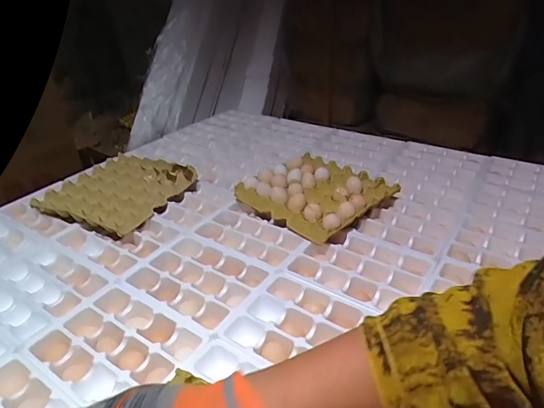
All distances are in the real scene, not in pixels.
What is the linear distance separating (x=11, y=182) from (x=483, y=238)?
174.4 centimetres

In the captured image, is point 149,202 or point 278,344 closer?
point 278,344

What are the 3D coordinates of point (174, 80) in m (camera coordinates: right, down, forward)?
(-0.669, -0.852, 2.753)

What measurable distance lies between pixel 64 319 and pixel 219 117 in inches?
45.99

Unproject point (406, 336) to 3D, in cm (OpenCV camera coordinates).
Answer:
(9.2, 9.1, 27.3)

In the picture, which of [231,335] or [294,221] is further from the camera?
[294,221]

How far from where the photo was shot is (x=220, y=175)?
119.8cm

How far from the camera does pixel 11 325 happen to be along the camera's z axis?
68.1 cm

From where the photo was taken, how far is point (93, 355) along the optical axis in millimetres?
628

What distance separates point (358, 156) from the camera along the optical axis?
1343 millimetres

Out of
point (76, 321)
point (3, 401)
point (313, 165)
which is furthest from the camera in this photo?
point (313, 165)

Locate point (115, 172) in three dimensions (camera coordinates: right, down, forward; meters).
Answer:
(-0.434, -0.086, 1.107)

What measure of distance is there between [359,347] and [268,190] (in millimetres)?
743

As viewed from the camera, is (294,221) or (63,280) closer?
(63,280)

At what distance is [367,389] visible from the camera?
256 millimetres

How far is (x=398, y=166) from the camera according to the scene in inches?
48.90

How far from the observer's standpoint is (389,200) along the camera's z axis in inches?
40.20

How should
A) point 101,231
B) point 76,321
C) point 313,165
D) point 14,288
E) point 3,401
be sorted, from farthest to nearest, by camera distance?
point 313,165, point 101,231, point 14,288, point 76,321, point 3,401

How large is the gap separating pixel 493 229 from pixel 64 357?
0.859m

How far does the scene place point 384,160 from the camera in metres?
1.287

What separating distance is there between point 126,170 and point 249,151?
1.505ft

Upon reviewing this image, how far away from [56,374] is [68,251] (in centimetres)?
33.0

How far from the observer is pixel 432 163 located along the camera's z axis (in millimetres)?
1241
